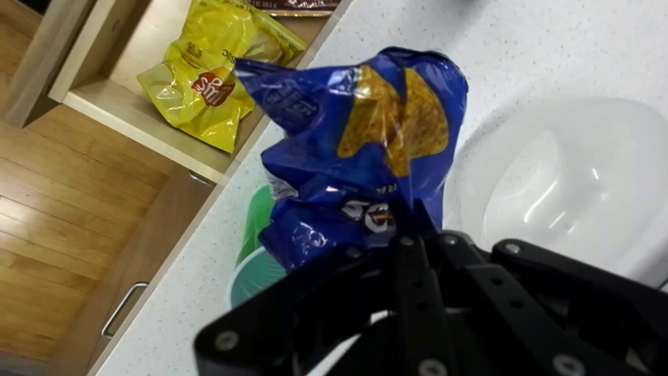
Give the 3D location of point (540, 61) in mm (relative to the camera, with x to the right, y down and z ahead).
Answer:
(194, -121, 365)

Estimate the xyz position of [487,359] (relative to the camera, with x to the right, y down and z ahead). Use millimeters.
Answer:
(33, 37, 83)

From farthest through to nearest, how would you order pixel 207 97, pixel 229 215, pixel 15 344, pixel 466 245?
pixel 15 344 > pixel 207 97 > pixel 229 215 > pixel 466 245

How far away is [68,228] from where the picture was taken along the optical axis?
1229 millimetres

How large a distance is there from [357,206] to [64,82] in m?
0.320

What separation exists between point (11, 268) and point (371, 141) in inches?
62.13

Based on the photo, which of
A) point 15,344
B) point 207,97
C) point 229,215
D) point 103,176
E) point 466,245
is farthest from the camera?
point 15,344

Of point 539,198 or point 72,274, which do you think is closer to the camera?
point 539,198

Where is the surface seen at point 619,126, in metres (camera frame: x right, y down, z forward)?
(0.290, -0.064, 0.394)

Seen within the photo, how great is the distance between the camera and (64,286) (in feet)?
4.341

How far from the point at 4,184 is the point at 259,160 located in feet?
3.940

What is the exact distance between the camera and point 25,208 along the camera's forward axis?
1174 mm

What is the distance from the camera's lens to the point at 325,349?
114 millimetres

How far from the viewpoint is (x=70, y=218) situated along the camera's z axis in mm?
1213

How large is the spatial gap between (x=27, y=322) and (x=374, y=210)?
5.605ft

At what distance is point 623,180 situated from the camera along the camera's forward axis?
0.459 m

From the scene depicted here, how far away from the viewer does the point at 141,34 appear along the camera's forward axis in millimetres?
413

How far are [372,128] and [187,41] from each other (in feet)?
1.191

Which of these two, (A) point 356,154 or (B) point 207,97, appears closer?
(A) point 356,154

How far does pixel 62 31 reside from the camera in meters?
0.303

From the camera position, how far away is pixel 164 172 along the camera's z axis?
1.198 meters

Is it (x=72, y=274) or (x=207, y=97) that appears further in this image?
(x=72, y=274)

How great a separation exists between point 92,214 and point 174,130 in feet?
3.280
